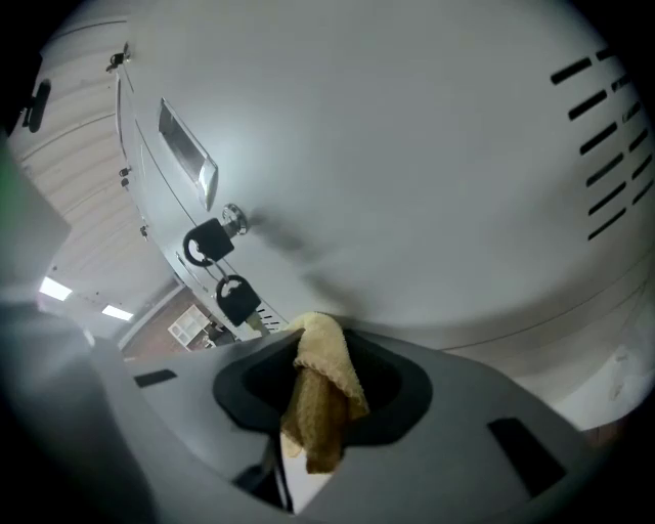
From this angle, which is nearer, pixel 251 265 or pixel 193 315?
pixel 251 265

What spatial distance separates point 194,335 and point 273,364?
16.622ft

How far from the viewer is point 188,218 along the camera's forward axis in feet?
0.40

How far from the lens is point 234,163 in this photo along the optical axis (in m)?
0.06

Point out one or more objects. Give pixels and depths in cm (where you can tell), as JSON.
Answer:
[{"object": "cloth", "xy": [325, 394]}, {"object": "door", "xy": [409, 154], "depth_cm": 3.5}]

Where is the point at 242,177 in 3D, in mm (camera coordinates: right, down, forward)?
(-41, -38, 65)

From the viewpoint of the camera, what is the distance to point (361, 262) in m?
0.06

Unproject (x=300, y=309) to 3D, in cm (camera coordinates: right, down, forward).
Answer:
(-2.0, 4.1, 11.4)

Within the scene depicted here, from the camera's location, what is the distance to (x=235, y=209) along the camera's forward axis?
0.258 feet

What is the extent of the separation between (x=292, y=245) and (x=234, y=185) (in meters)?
0.04

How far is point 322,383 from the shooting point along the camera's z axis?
71 mm

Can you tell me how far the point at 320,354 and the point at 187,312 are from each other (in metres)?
5.07

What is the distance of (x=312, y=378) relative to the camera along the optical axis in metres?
0.07

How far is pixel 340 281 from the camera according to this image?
0.08 m

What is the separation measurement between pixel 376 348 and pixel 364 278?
40 millimetres

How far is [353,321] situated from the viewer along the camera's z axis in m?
0.09

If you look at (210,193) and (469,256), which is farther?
(210,193)

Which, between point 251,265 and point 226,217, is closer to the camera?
point 226,217
